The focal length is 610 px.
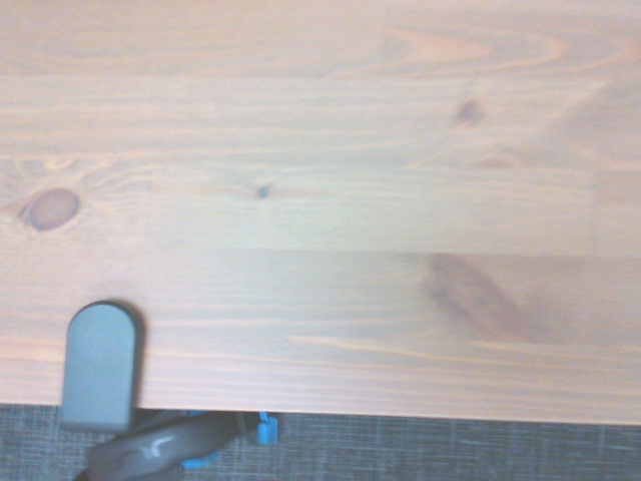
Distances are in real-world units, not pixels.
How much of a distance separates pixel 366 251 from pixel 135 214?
0.120 m

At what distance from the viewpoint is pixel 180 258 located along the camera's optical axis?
1.025 feet

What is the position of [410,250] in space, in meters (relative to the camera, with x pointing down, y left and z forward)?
(0.007, -0.045, 0.306)

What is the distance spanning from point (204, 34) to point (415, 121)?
0.119 meters

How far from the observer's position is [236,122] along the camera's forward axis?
315mm

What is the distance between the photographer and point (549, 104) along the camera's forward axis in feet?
1.012

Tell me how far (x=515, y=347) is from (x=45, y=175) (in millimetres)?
257

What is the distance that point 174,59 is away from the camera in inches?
12.51

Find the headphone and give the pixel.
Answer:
(168, 452)

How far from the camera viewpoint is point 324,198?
30.9cm

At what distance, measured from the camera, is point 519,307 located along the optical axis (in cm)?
30.3

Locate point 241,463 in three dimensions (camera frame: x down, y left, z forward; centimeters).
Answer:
(40.5, 14.1, 108.4)

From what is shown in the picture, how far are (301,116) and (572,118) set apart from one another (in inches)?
5.35

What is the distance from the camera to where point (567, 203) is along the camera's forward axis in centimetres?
30.4

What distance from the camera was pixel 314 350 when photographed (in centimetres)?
30.7
